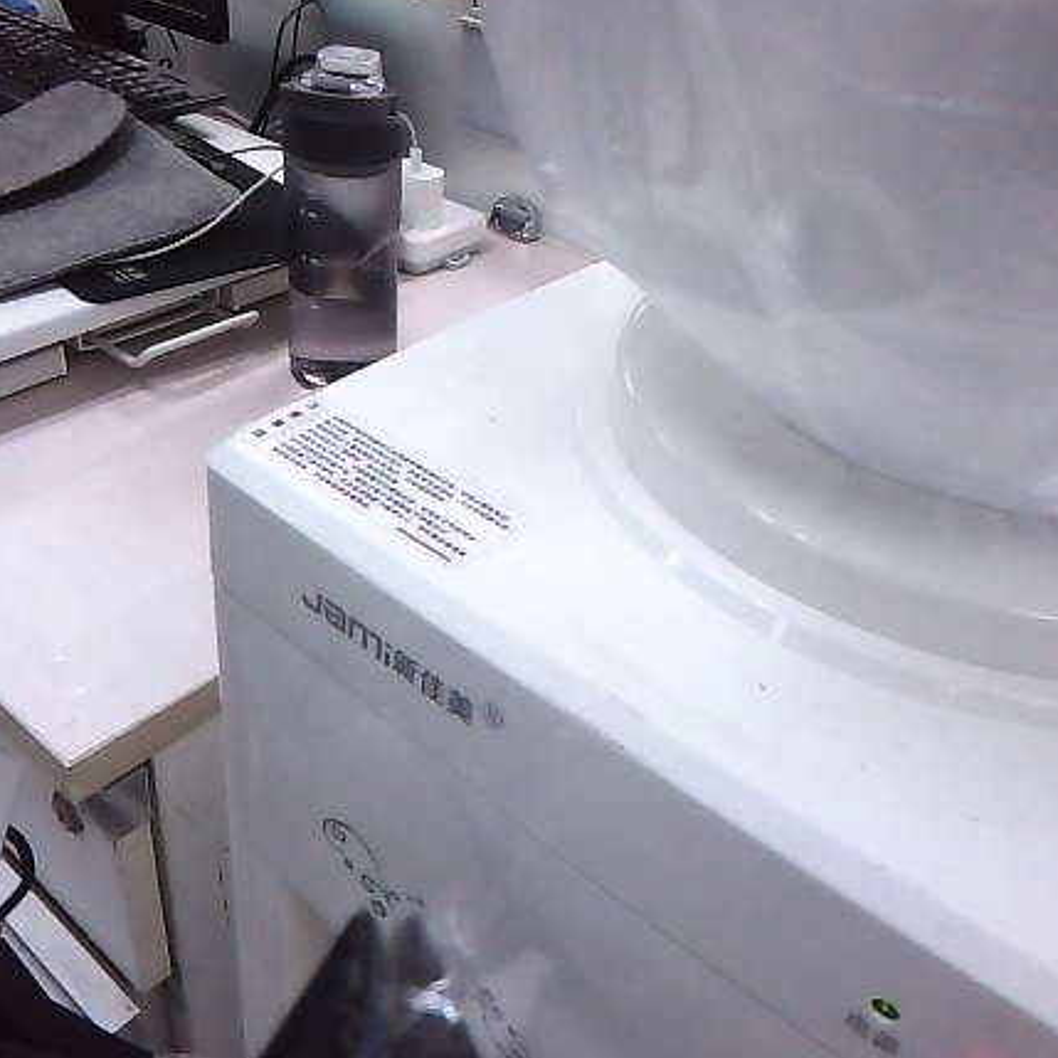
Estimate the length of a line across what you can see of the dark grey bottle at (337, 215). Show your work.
Physical size ~ 6.6 cm
Edge pixels: (289, 215), (400, 215)
Size in the image = 400 - 289 = 111 px
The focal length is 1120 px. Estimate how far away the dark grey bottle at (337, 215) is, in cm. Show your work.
Distance = focal length * physical size / size in the image = 1120 * 6.6 / 111 = 66.6 cm
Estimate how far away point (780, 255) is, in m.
0.203
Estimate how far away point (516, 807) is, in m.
0.260
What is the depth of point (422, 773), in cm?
28.3
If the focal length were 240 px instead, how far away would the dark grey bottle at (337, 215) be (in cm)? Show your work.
Distance = focal length * physical size / size in the image = 240 * 6.6 / 111 = 14.3 cm
